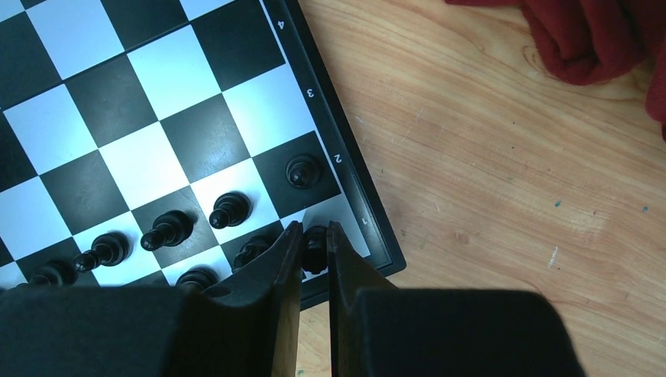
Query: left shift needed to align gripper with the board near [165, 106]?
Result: Yes.
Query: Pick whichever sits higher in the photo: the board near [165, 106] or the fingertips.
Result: The board near [165, 106].
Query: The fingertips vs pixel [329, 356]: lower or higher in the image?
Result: Higher.
